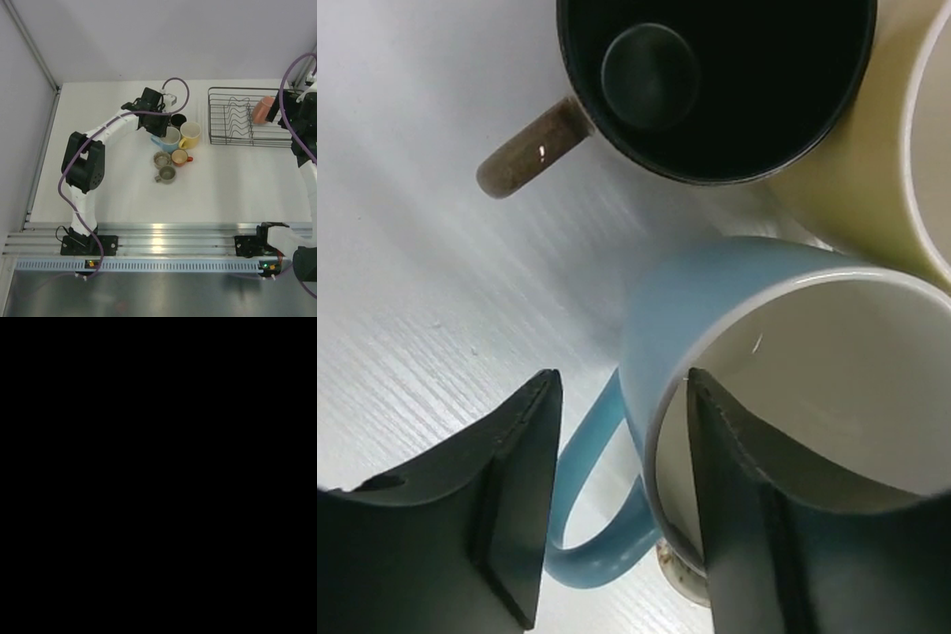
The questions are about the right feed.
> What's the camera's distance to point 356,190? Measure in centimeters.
18.1 cm or so.
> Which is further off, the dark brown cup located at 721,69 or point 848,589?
The dark brown cup located at 721,69 is the more distant one.
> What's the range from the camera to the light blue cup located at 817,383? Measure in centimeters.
Looks like 16.8 cm.
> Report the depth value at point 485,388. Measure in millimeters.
Approximately 209 mm.
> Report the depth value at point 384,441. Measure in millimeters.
Around 208 mm.
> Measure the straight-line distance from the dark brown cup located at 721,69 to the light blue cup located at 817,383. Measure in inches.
I'd say 4.2 in.
